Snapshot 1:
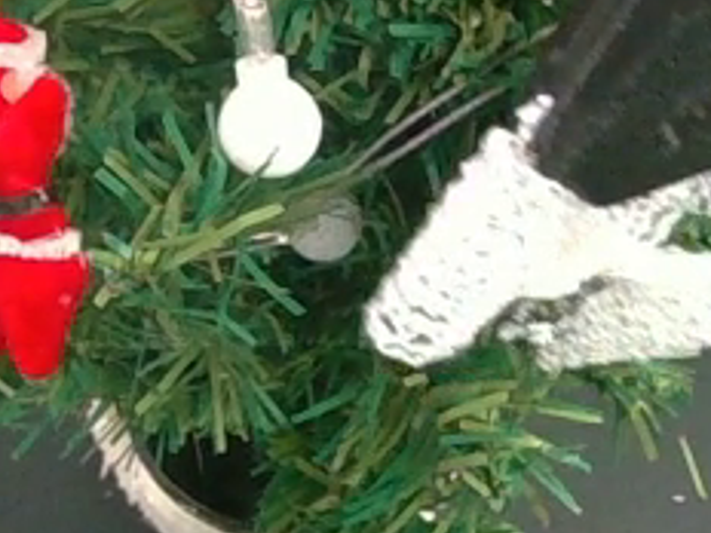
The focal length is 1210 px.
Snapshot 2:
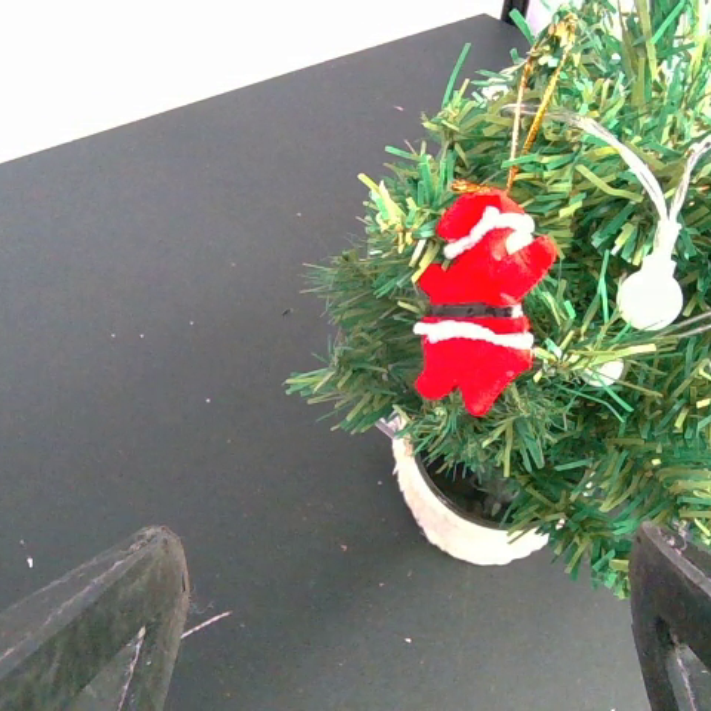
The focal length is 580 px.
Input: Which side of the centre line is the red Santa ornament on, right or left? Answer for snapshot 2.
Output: Right.
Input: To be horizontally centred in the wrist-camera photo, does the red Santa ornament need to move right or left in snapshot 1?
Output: Right.
